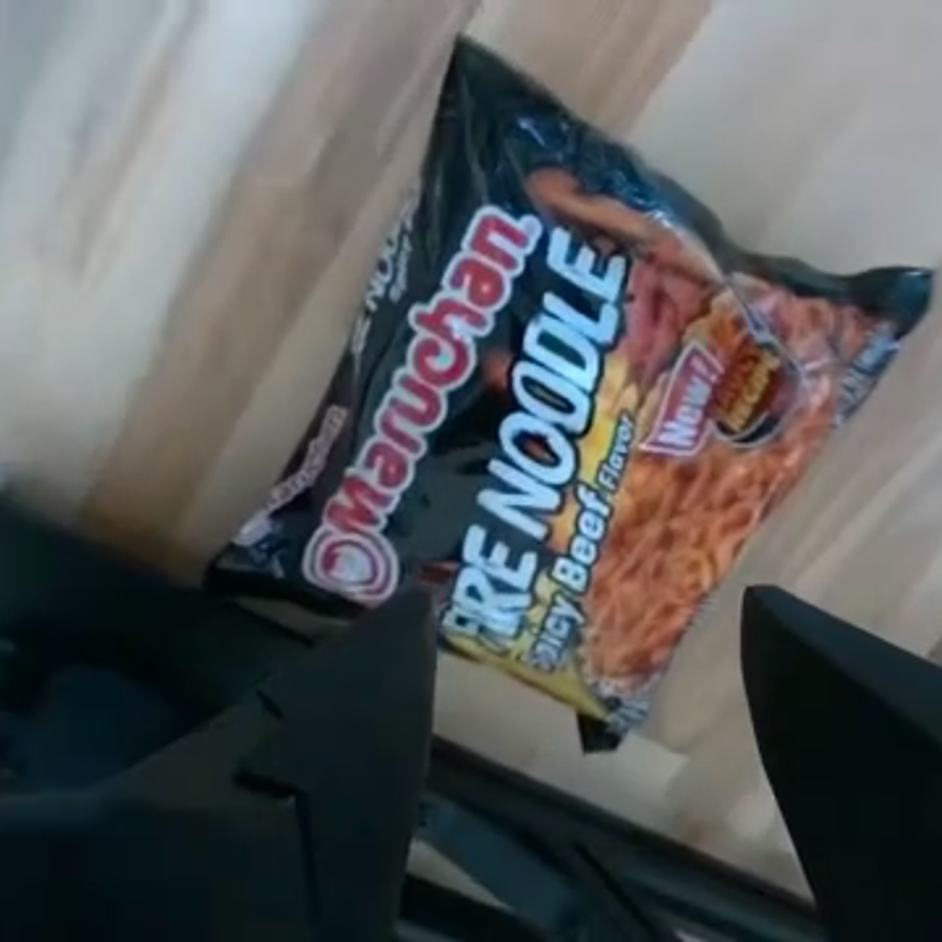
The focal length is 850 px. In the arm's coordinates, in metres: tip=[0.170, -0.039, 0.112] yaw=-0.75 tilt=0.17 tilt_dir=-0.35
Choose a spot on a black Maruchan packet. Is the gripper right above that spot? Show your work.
Black Maruchan packet: at (603, 375)
Going straight down, the gripper lands at: (504, 474)
Error right in the picture ≈ 0.021 m
Error up in the picture ≈ 0.020 m
Picture right, in the arm's axes = (cos(yaw), sin(yaw)) = (cos(-0.75), sin(-0.75)) = (0.732, -0.682)
Picture up, in the arm's axes = (-sin(yaw), cos(yaw)) = (0.682, 0.732)
Move = error right × picture right + error up × picture up = 0.021 × (0.732, -0.682) + 0.020 × (0.682, 0.732) = (0.029, 0.000) m
Target = tip + move = (0.170, -0.039) + (0.029, 0.000) = (0.199, -0.039) m
Distance to move = √(0.029² + 0.000²) = 0.029 m
Lined up (within 0.02 m)? 0.029 ≥ 0.02, so no
